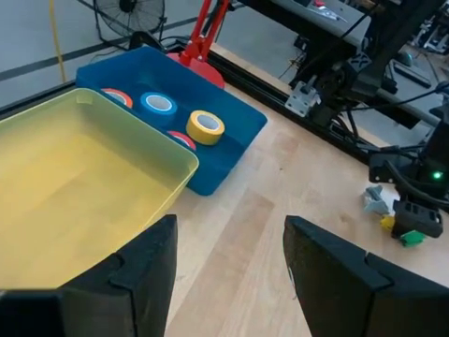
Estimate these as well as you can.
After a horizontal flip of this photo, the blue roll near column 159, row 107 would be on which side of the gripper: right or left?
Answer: right
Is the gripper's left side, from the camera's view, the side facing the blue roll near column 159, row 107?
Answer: yes
